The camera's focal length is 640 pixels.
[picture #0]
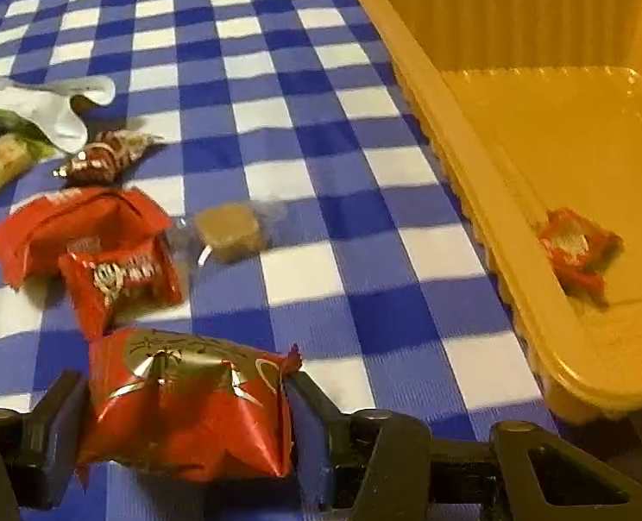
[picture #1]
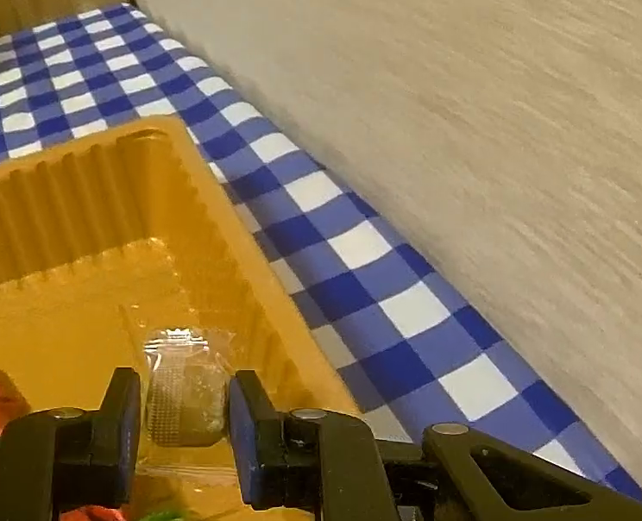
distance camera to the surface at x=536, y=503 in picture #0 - 7.4 centimetres
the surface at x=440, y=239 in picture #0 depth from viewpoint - 25.2 centimetres
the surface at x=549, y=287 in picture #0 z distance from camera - 14.6 centimetres
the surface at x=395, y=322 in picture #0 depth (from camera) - 22.2 centimetres
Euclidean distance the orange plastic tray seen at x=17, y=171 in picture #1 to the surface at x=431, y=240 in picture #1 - 23.3 centimetres
